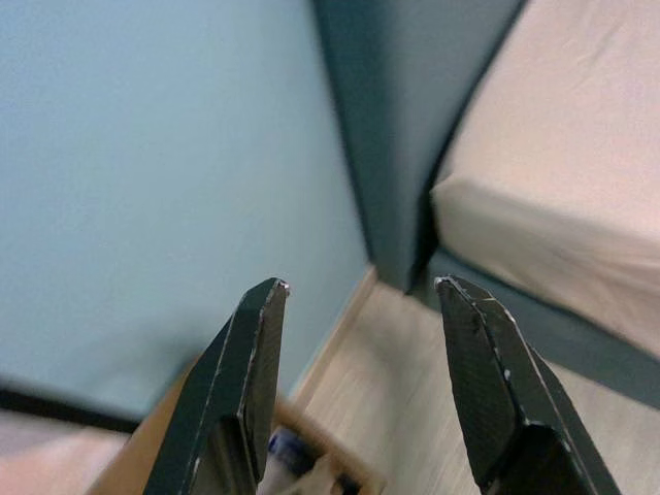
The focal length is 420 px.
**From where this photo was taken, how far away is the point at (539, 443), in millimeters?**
Approx. 66 millimeters

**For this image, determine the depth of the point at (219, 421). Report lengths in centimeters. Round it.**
Approx. 7 centimeters

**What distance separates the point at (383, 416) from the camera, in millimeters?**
Approx. 816 millimeters

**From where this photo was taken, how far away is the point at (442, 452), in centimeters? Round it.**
Approx. 77 centimeters

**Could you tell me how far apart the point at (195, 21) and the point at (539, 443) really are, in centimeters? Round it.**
Approx. 36 centimeters

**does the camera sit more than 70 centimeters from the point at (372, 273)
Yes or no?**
Yes

